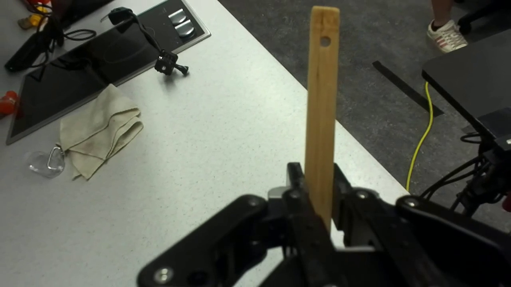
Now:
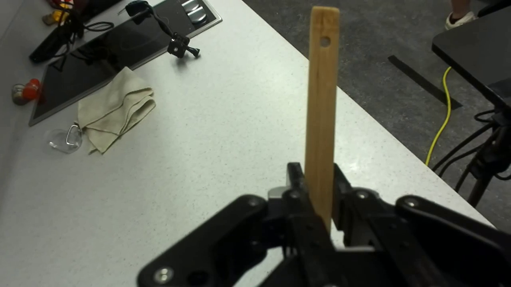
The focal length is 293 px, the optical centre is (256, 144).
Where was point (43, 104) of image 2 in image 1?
[21, 118]
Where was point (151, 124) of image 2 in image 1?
[139, 148]
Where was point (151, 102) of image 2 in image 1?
[139, 124]
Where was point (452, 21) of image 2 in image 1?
[433, 29]
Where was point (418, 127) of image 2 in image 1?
[402, 134]
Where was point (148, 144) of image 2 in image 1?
[136, 171]
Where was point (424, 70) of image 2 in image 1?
[407, 76]
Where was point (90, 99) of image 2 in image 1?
[73, 117]
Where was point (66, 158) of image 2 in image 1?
[48, 182]
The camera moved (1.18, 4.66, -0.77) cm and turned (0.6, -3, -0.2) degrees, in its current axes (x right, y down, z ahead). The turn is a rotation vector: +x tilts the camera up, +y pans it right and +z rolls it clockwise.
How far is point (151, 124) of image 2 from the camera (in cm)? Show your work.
Match in image 1: (139, 148)
Lens distortion: small
Without the rotation = (139, 148) rotated by (-0.6, 3, 0.2) degrees = (156, 151)
Shift in y = 151 - 124 = 27 px
Pixels from centre = 151 - 144 = 7 px
Depth = (focal length * move down - pixels from centre * move ahead) / shift = (293 * 4.66 - 7 * (-0.77)) / 27 = (1365.38 - (-5.39)) / 27 = 1370.77 / 27 = 50.8 cm
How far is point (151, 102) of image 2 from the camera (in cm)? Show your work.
Match in image 1: (139, 124)
Lens distortion: small
Without the rotation = (139, 124) rotated by (-0.6, 3, 0.2) degrees = (157, 127)
Shift in y = 127 - 102 = 25 px
Pixels from centre = 127 - 144 = -17 px
Depth = (focal length * move down - pixels from centre * move ahead) / shift = (293 * 4.66 - (-17) * (-0.77)) / 25 = (1365.38 - 13.09) / 25 = 1352.29 / 25 = 54.1 cm
